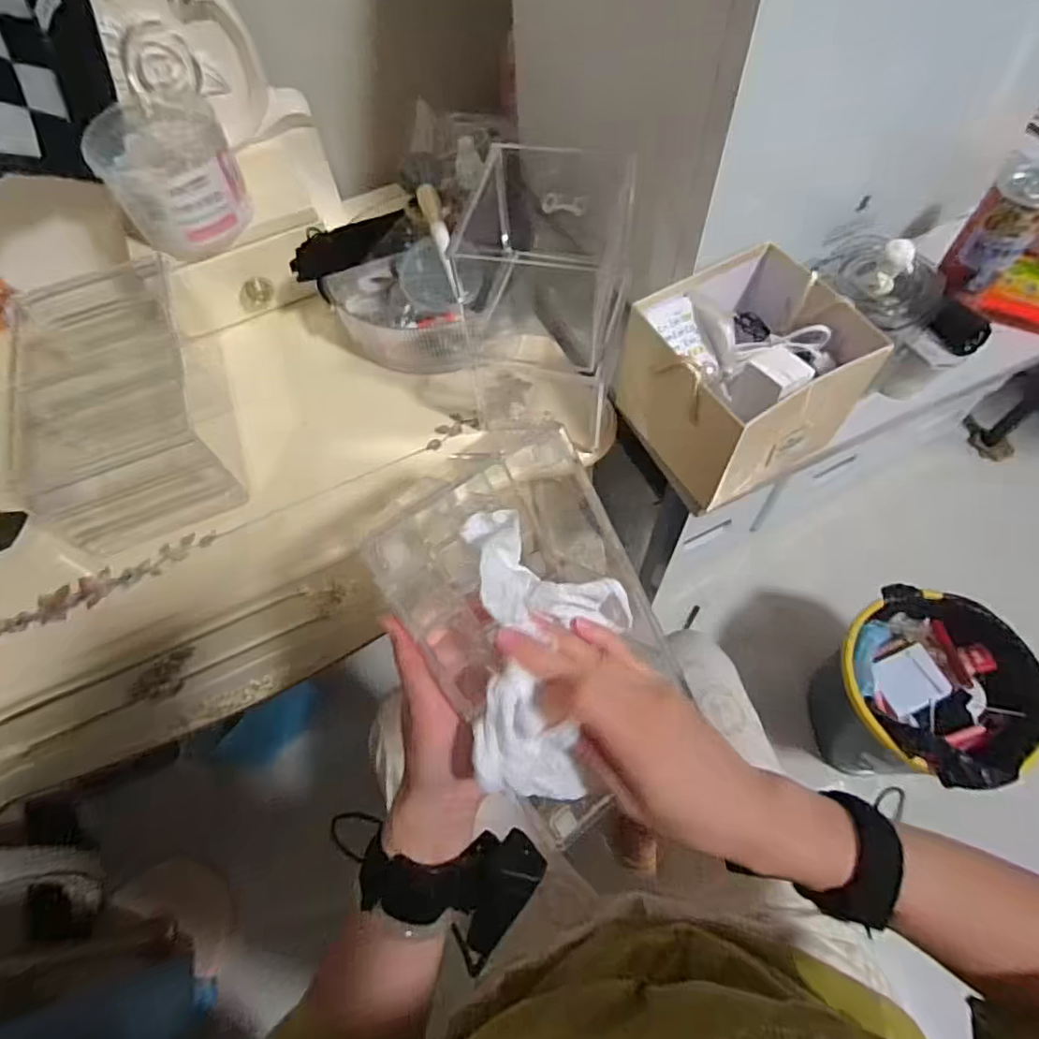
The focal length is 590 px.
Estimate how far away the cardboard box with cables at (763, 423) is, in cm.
48.6
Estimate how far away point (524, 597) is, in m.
0.29
